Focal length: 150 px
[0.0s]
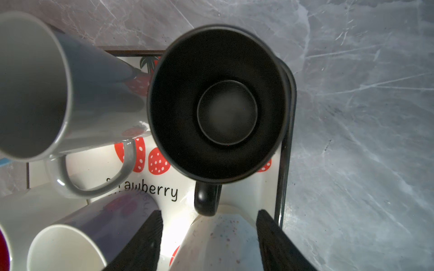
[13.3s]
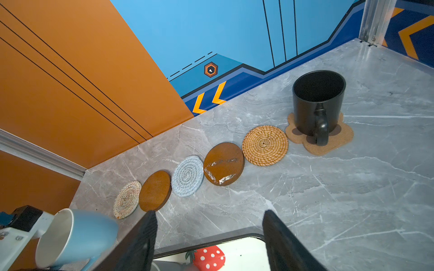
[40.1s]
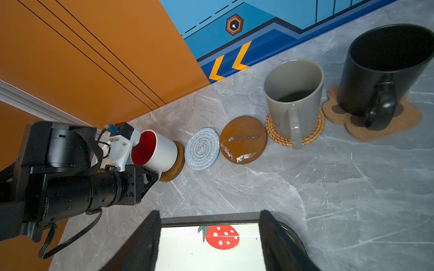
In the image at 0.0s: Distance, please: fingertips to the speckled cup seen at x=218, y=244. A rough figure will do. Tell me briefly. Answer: About 4 cm.
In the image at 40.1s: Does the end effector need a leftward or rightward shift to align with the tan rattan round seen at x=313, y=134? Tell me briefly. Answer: Right for the tan rattan round seen at x=313, y=134.
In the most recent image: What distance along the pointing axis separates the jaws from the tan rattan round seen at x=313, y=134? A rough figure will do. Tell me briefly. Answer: Something like 19 cm.
